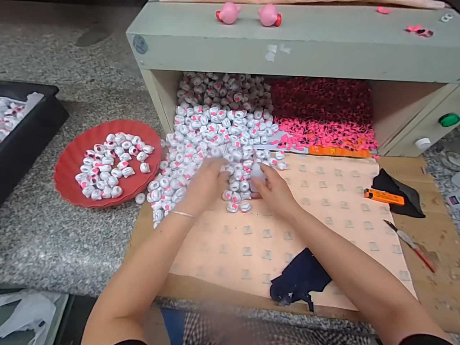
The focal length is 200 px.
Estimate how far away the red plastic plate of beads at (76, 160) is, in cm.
51.6
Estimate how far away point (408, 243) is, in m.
0.426
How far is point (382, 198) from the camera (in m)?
0.470
